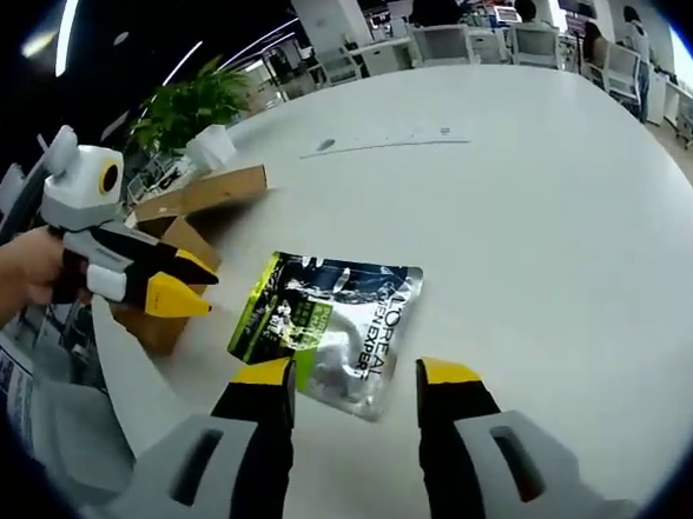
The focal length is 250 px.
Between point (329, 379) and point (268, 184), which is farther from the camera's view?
point (268, 184)

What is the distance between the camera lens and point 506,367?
0.127 metres

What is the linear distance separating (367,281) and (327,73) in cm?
342.0

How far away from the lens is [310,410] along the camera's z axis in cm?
15.9

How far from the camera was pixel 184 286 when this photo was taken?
0.150m

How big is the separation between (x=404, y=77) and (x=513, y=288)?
29.61 inches

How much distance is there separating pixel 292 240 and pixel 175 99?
0.621 m

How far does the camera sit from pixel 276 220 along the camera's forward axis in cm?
32.4

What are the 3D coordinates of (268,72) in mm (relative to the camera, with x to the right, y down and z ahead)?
(-1879, -4338, 4356)

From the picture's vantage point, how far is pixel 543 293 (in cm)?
14.2

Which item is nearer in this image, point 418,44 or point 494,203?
point 494,203

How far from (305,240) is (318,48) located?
5.566m

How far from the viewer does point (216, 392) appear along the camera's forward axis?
192 mm

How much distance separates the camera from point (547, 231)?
167mm

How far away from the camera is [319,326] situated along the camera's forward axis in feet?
0.642

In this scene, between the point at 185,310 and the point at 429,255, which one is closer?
the point at 185,310

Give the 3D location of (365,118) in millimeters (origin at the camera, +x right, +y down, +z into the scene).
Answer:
(38, -291, 450)

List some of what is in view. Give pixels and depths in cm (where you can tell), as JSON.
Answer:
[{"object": "green plant", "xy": [195, 105], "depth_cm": 49.7}, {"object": "pouch", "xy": [328, 327], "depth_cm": 19.3}, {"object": "box", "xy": [189, 210]}]
